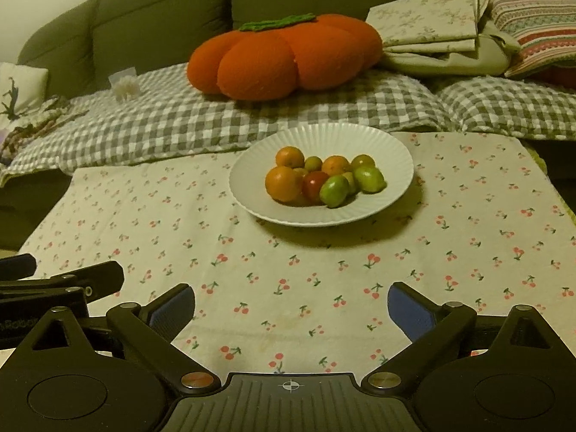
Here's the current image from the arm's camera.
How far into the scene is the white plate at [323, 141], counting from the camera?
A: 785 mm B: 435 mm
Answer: B
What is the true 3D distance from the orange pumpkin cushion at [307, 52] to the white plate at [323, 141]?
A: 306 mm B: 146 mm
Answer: B
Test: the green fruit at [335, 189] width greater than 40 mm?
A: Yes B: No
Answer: B
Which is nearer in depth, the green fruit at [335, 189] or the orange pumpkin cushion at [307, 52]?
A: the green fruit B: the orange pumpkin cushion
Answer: A
